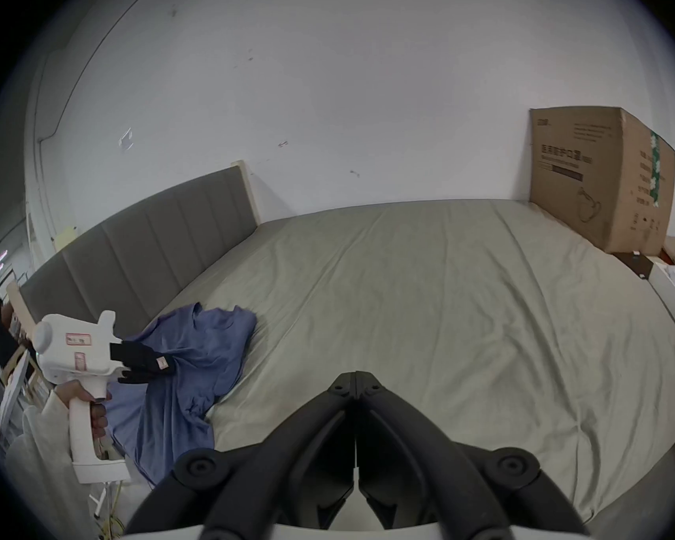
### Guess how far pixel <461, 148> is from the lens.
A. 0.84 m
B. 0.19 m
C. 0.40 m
A.

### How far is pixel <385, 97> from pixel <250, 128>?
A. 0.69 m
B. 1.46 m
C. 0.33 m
A.

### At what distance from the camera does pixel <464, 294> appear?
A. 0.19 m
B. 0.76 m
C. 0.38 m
C.

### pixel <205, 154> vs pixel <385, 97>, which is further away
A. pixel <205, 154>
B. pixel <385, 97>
A.

